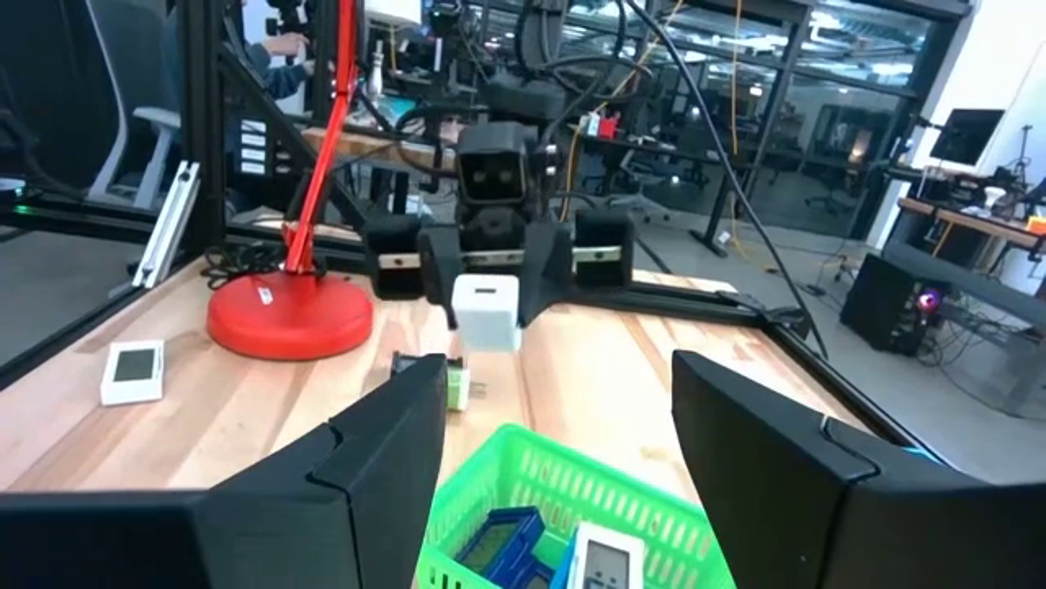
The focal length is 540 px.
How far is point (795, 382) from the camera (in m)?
0.597
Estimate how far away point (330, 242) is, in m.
0.689
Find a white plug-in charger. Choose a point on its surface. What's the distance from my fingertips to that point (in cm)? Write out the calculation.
Where the fingertips would meet: at (572, 380), depth ≈ 10.9 cm
White plug-in charger: at (484, 300), depth ≈ 29.1 cm
Forward = object depth - fingertip depth = 29.1 - 10.9 = 18.2 cm
Right of the fingertips ≈ -3.0 cm
Down from the fingertips ≈ -1.3 cm
Distance = sqrt(forward^2 + right^2 + down^2) = sqrt(18.2^2 + (-3.0)^2 + (-1.3)^2) = 18.5 cm
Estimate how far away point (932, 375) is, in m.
2.878
